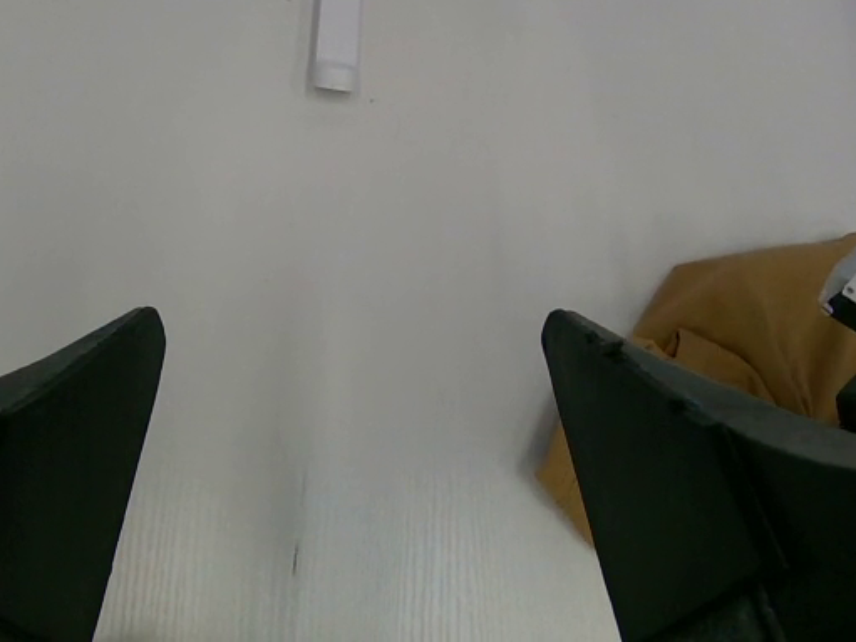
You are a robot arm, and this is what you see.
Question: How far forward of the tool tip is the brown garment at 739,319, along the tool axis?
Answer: 5.9 inches

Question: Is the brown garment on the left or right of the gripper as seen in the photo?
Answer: right

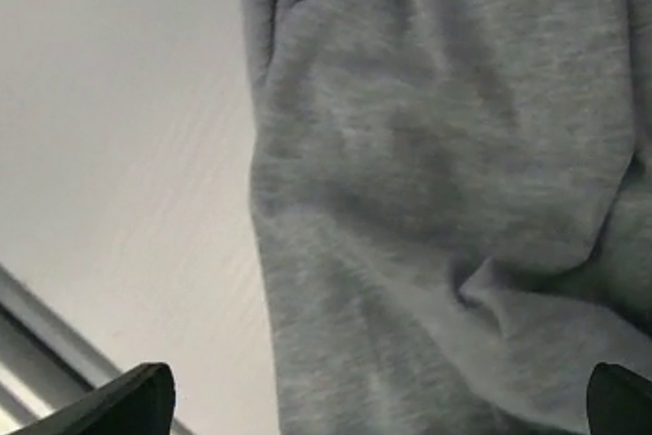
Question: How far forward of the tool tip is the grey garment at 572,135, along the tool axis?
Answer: 3.5 inches

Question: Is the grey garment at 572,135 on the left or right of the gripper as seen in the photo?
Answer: right

